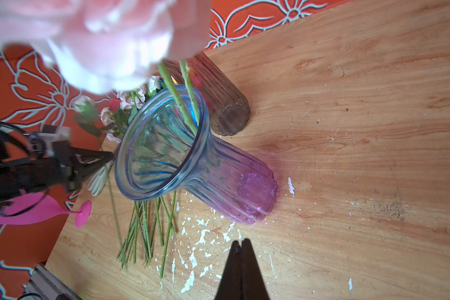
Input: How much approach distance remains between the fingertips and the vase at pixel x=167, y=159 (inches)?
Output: Around 4.0 inches to go.
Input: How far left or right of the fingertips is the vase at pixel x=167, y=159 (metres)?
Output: Should be 0.077 metres left.
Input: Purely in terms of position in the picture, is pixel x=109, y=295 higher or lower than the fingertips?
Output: In the picture, pixel x=109, y=295 appears lower than the fingertips.
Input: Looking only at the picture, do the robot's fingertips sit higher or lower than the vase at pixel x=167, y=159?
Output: In the picture, the robot's fingertips appear lower than the vase at pixel x=167, y=159.
